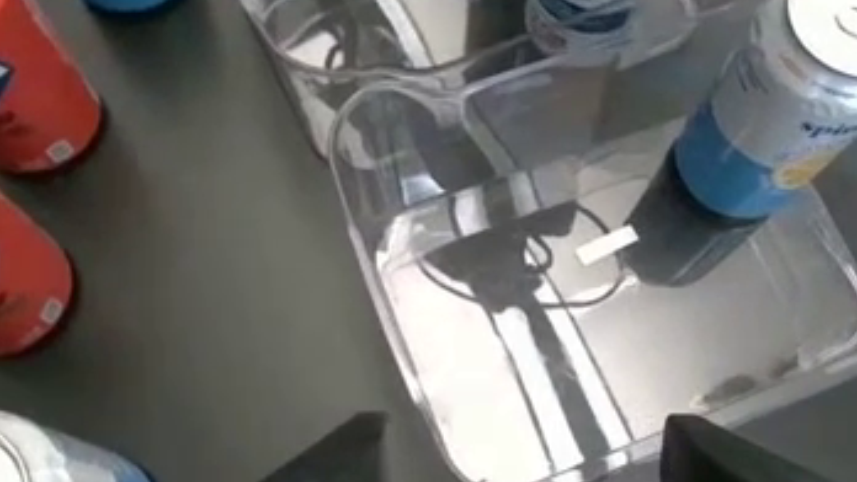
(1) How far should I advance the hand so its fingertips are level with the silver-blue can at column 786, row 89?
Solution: 0.225 metres.
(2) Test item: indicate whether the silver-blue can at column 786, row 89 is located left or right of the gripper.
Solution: Right.
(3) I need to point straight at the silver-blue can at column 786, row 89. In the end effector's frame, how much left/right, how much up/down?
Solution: Right by 0.118 metres, up by 0.026 metres.
